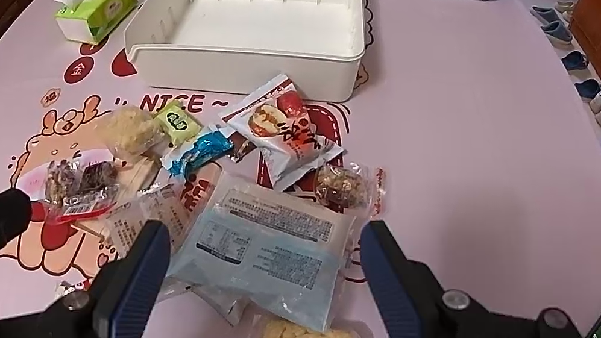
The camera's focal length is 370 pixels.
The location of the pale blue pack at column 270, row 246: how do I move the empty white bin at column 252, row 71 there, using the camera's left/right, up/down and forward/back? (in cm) right by 2.0 / down by 17.5 / back by 13.1
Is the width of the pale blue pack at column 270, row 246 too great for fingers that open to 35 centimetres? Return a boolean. false
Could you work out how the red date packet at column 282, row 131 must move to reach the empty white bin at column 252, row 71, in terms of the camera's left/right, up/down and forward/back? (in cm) left by 3.4 / up by 7.3 / forward by 5.1
